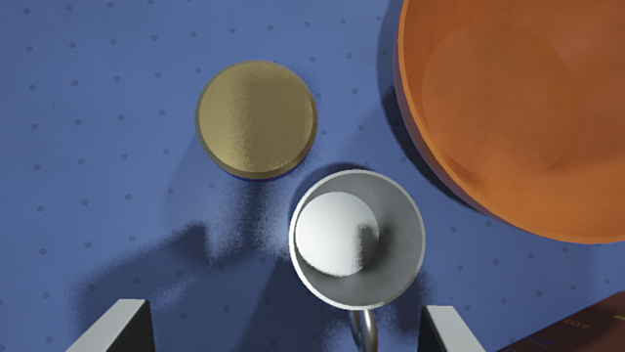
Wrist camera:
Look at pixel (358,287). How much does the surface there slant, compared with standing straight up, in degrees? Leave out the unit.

5

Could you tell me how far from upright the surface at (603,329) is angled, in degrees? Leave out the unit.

0

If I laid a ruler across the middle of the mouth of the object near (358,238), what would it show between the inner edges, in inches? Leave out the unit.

2.9

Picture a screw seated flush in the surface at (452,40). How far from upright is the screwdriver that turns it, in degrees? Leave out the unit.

1

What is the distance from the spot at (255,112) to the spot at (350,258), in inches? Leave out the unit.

5.0

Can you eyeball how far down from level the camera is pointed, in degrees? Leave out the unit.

81

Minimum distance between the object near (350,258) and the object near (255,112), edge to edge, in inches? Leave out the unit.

0.9

